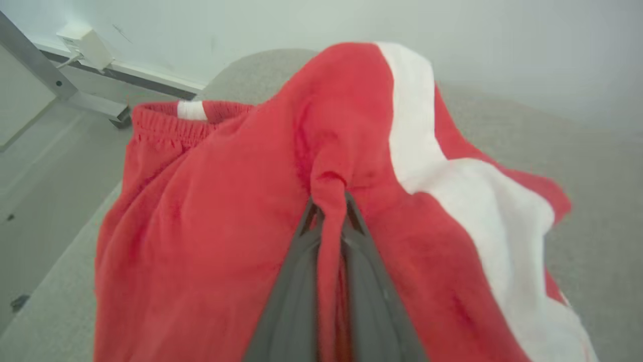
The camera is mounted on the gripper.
sensor-to-surface at (75, 102) distance (millimeters): 598
closest between the surface at (577, 95) and the surface at (189, 69): surface at (577, 95)
the surface at (577, 95) → the surface at (194, 18) length (millimeters): 599
distance from the surface at (383, 38) to the surface at (194, 68) (millimeters): 388
the surface at (194, 18)/the surface at (194, 68) farther from lens: surface at (194, 68)
the surface at (383, 38) camera range (millimeters): 341
dist the surface at (75, 102) to the surface at (189, 69) (millimeters): 377
camera depth of the surface at (286, 17) (millimeters): 356
